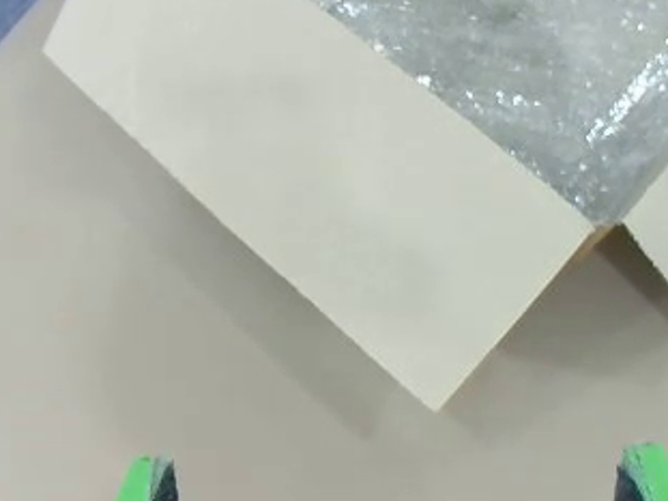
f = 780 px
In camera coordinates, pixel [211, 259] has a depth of 48.9cm.
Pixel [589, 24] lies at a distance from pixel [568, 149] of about 8.7cm.
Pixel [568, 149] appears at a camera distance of 45.3cm.
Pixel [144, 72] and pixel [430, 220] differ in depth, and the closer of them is pixel [430, 220].
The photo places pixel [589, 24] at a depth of 46.6cm.
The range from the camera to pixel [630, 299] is 44.4cm.
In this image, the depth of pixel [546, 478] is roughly 43.5cm.
